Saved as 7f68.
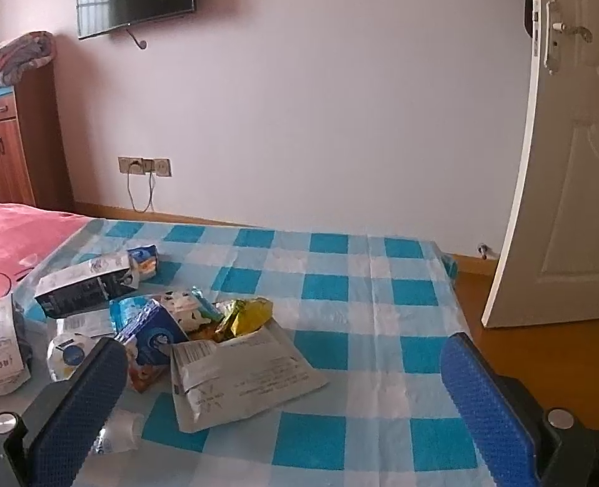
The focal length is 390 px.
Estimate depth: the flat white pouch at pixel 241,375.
Roughly 31.4 centimeters.
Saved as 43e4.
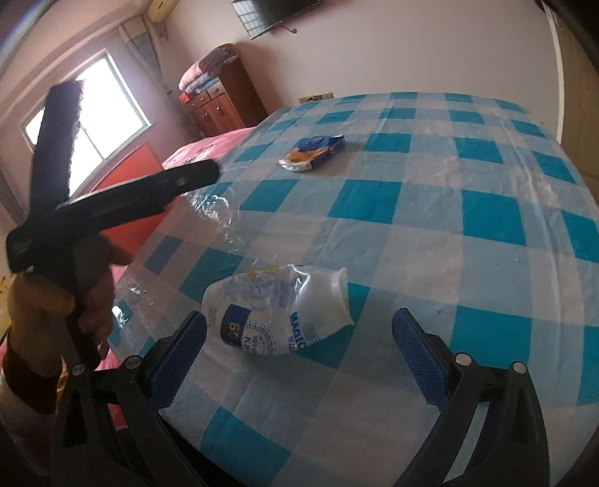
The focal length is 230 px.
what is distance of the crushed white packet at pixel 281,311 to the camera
About 12.7 centimeters from the camera.
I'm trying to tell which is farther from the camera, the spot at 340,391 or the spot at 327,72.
the spot at 327,72
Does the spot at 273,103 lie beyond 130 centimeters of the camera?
Yes.
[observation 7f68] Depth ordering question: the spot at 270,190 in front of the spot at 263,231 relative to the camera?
No.
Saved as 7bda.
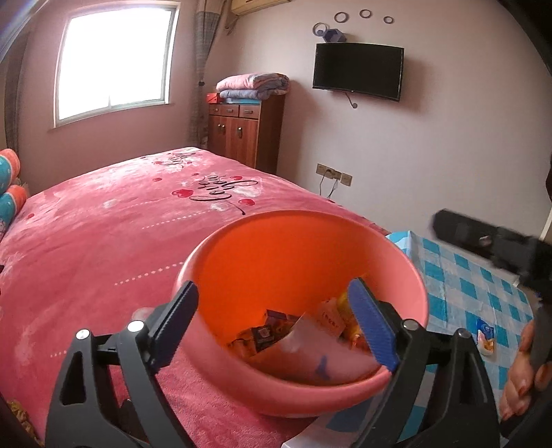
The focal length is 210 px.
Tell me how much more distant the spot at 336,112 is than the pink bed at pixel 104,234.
Just about 98.0 centimeters.
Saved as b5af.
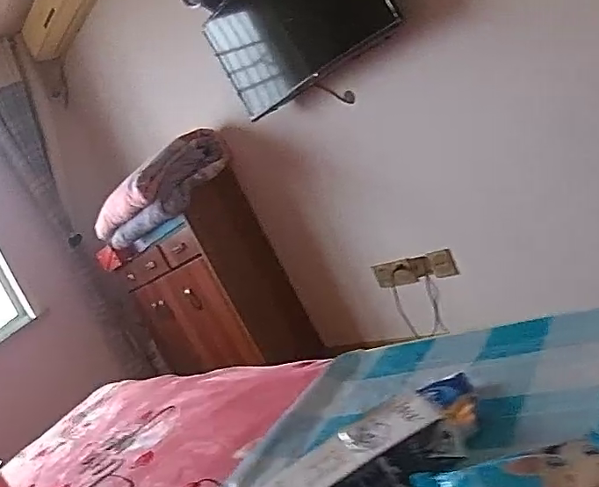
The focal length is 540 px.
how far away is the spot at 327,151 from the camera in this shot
186.9 centimeters, roughly.
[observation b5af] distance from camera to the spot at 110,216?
It's about 226.1 centimeters away.
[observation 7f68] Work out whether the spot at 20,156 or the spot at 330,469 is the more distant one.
The spot at 20,156 sits farther back.
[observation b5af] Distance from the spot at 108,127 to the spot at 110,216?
Estimated: 75.6 centimeters.
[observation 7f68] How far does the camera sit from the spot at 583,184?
Depth: 94.6 centimeters.
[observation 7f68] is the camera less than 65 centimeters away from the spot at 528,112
No.
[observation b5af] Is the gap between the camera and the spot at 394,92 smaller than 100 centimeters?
No.
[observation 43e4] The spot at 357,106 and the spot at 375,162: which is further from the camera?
The spot at 357,106 lies farther out.
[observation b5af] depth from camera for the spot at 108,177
It's roughly 298.0 centimeters from the lens.
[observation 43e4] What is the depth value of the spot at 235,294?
Around 13.9 centimeters.
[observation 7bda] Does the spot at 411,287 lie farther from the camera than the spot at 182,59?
No.
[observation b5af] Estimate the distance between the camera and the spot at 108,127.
Estimated at 277.4 centimeters.
